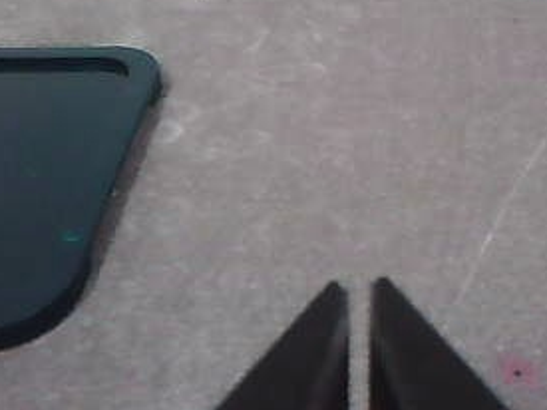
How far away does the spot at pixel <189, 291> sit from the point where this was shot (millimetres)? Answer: 291
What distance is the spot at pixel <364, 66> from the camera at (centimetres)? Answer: 38.5
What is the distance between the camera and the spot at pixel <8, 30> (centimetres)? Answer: 42.8
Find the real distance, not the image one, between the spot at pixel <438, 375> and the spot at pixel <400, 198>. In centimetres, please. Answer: 22.4
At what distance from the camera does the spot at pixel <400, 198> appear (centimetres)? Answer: 31.7
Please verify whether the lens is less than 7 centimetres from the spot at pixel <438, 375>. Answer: No.
